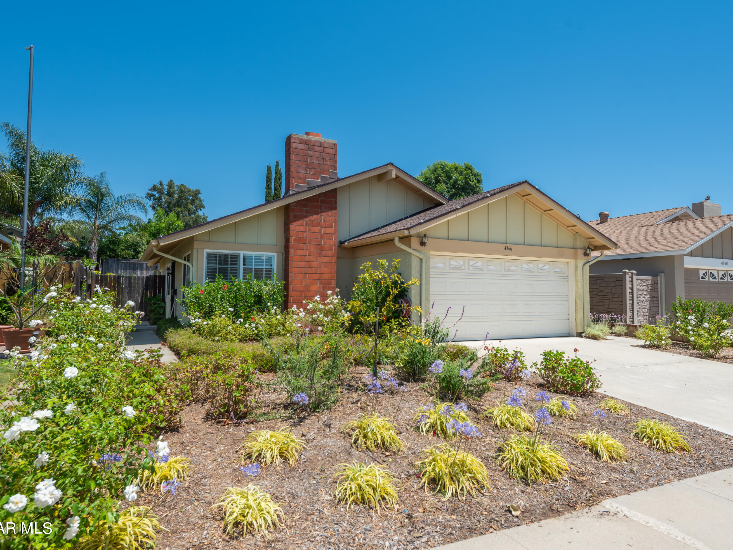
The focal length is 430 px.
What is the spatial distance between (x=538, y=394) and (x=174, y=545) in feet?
11.4

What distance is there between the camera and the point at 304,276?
10.9 meters

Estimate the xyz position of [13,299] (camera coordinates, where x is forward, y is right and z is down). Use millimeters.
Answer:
(8145, -6536, 451)

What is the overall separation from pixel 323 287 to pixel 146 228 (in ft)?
91.3

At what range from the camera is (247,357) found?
19.0 ft

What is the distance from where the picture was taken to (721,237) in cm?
1530

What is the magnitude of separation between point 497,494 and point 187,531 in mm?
2115

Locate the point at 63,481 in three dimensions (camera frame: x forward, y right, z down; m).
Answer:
(2.00, -1.38, 0.94)

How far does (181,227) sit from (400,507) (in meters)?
37.9

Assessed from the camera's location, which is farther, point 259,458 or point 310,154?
point 310,154

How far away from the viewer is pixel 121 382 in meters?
3.62

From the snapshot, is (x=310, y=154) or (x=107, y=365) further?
(x=310, y=154)

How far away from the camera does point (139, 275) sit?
20.3 m

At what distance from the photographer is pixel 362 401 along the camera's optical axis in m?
4.86

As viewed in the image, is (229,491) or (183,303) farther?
(183,303)

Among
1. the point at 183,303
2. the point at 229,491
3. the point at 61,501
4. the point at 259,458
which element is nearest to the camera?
the point at 61,501

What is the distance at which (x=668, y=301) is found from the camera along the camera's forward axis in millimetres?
13967

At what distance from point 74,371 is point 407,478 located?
2375 mm

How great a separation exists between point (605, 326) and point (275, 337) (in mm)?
9549

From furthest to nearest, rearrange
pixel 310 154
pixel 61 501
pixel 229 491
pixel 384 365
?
1. pixel 310 154
2. pixel 384 365
3. pixel 229 491
4. pixel 61 501

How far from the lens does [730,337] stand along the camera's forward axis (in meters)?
9.35

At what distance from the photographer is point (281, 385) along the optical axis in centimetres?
510

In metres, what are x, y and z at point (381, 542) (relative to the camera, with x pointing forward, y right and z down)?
(2.59, 0.09, 1.60)
